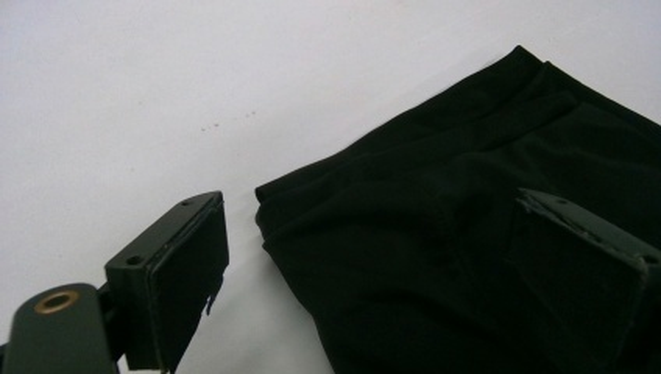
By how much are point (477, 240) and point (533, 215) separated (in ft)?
0.089

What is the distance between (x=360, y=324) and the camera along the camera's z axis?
0.305ft

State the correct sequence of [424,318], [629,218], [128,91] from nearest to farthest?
[424,318], [629,218], [128,91]

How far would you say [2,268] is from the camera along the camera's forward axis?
0.119 meters

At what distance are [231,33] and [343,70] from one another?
0.072 metres

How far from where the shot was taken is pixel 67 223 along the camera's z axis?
0.423ft

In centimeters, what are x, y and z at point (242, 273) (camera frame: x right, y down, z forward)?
(-3.1, 3.1, 12.0)

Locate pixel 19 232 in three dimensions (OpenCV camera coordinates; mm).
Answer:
(-117, 17, 127)

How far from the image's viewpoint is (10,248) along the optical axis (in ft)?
0.404

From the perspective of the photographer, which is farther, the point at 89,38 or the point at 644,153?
the point at 89,38

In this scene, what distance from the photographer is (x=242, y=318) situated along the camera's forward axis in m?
0.112

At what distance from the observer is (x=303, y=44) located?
193 millimetres

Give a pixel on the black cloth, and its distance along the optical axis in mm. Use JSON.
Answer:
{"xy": [435, 234], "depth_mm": 104}

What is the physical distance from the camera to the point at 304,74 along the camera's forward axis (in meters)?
0.179

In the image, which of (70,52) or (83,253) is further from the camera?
(70,52)

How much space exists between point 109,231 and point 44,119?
76mm

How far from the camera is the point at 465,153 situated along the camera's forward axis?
13.6cm

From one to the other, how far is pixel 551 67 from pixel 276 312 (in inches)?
6.98
